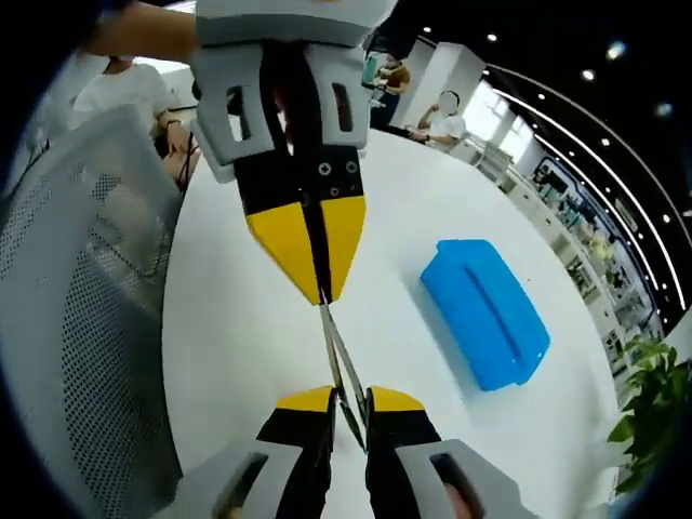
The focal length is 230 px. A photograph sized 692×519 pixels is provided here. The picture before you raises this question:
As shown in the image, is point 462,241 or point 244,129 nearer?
point 244,129

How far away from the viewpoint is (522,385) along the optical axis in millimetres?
207

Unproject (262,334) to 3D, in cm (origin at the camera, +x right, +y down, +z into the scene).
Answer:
(-6.6, 4.5, 16.1)

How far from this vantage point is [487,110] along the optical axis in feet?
10.62

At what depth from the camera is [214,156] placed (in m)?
0.07

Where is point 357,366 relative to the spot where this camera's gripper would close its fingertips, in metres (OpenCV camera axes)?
(0.002, 0.009, 0.044)

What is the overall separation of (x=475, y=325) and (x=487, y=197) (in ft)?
2.08

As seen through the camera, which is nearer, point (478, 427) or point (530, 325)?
point (478, 427)

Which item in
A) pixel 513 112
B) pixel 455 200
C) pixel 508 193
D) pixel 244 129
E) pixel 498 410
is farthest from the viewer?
pixel 513 112

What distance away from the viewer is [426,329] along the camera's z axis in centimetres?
21.5

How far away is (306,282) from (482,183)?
3.099 feet

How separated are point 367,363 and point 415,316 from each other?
0.08m

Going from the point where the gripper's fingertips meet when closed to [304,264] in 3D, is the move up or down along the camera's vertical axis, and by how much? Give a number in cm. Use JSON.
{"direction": "up", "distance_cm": 6.6}

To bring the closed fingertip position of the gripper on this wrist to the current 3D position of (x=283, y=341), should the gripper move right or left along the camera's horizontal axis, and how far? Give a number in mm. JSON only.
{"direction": "left", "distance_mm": 53}

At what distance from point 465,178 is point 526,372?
706 mm

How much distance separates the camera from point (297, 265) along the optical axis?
0.292ft

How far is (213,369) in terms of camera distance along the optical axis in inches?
5.16

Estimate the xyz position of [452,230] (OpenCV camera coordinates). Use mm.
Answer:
(180, -77, 364)

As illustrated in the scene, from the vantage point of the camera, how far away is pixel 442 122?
68.94 inches

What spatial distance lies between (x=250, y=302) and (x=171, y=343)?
7.5 centimetres

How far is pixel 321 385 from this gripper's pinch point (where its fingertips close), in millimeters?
40

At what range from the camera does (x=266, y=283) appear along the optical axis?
0.620 ft

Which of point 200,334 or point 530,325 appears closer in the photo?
point 200,334

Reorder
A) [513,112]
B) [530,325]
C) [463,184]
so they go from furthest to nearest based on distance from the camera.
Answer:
[513,112], [463,184], [530,325]

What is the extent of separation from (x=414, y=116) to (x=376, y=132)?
3266 millimetres

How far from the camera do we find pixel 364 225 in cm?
28.5

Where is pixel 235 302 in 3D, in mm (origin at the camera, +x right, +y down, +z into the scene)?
(-92, 22, 168)
